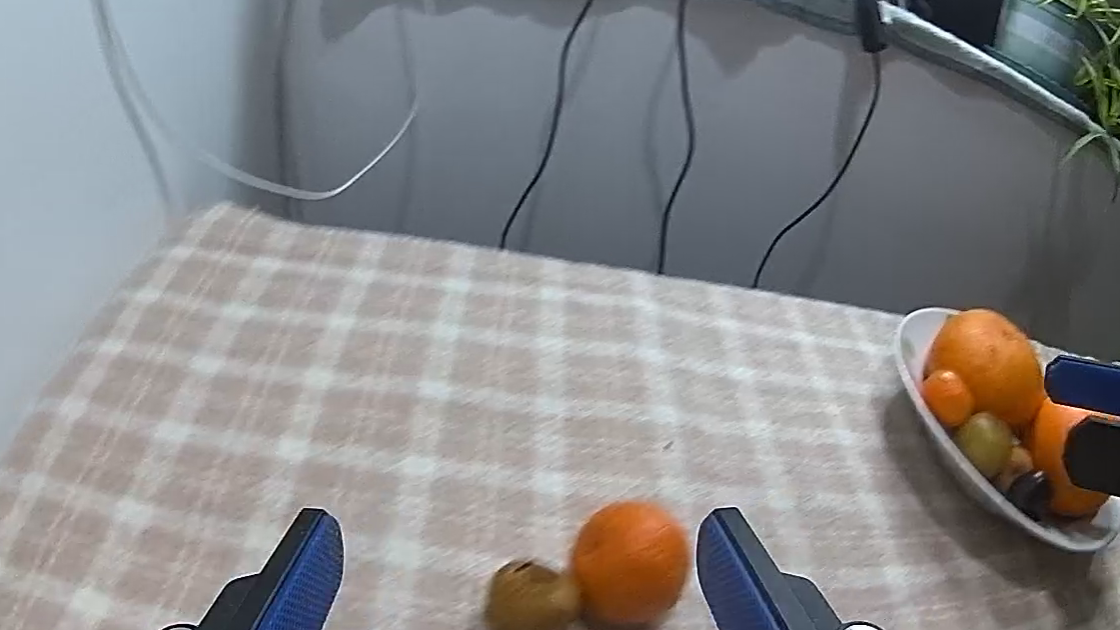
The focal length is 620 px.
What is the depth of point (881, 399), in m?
0.294
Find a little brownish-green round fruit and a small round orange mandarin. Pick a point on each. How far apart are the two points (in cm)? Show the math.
Little brownish-green round fruit: at (530, 600), depth: about 16.8 cm
Small round orange mandarin: at (629, 565), depth: about 17.1 cm
Offset across the image: about 3.1 cm
Depth offset = 17.1 - 16.8 = 0.3 cm
Distance = sqrt(offset across the image^2 + depth offset^2) = sqrt(3.1^2 + 0.3^2) = 3.1 cm
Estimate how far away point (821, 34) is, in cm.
40.5
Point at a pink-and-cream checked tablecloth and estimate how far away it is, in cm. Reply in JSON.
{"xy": [373, 392], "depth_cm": 24.4}
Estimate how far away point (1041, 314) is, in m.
0.574
